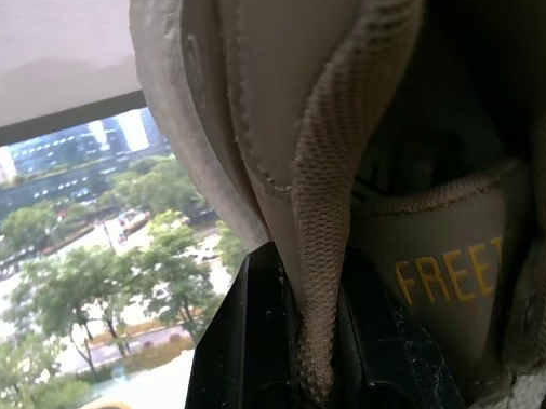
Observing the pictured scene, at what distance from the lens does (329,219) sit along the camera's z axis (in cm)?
6.2

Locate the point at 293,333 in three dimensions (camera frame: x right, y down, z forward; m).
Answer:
(0.003, 0.020, 0.064)

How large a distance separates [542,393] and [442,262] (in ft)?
0.121

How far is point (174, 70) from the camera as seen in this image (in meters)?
0.095

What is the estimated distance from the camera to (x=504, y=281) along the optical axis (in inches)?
3.01

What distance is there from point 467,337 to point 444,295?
0.033 feet

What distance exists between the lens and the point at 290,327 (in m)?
0.064

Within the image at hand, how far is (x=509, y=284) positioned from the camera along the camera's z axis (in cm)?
7.7

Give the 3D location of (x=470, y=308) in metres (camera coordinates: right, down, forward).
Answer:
(0.036, 0.019, 0.077)

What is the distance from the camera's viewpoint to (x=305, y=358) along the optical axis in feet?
0.218

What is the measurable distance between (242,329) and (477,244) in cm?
4.3

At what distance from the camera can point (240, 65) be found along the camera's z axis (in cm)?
6.5

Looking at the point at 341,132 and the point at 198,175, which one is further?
the point at 198,175

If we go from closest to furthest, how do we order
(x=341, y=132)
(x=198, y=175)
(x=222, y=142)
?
(x=341, y=132)
(x=222, y=142)
(x=198, y=175)

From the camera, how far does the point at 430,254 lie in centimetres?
7.6

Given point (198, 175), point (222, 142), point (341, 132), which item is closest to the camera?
point (341, 132)

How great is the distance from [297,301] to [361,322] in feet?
0.034

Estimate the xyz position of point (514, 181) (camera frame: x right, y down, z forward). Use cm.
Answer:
(4.0, -0.4, 7.1)

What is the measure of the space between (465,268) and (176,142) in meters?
0.075

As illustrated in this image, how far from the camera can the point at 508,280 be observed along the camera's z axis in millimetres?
77

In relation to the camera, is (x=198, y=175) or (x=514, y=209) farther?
(x=198, y=175)

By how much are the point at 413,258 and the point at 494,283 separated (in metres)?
0.014

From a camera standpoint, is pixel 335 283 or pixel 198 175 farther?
pixel 198 175
